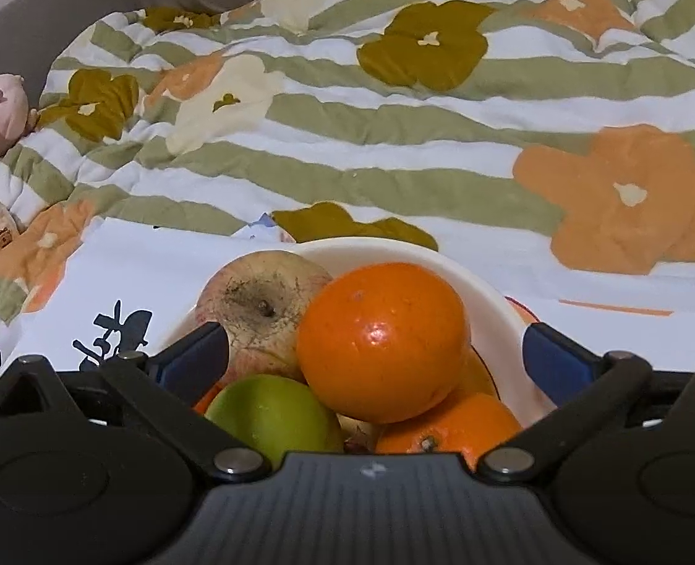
> How far into the scene is pixel (323, 366), counting from the camera?
(a) 13.2 centimeters (b) 19.8 centimeters
(a) 13.2 centimeters
> Give the depth of pixel (599, 223) relative to the camera.
(a) 43.6 centimeters (b) 71.8 centimeters (c) 26.5 centimeters (d) 118.1 centimeters
(a) 43.6 centimeters
> which one is more distant pixel (199, 422) or pixel (62, 251)
(a) pixel (199, 422) (b) pixel (62, 251)
(b) pixel (62, 251)
> How far is pixel (144, 376) from pixel (435, 12)?
(a) 467.1 centimeters (b) 149.3 centimeters (c) 84.4 centimeters (d) 264.1 centimeters
(c) 84.4 centimeters
> Distance from camera: which is greater, pixel (550, 429) or pixel (435, 12)?
(a) pixel (550, 429) (b) pixel (435, 12)
(b) pixel (435, 12)
> What's the range from the camera to pixel (144, 376)?
(a) 12.8 centimeters (b) 8.5 centimeters
(b) 8.5 centimeters
> need distance pixel (323, 366) to pixel (550, 429)
(a) 3.7 centimeters (b) 7.6 centimeters
(b) 7.6 centimeters
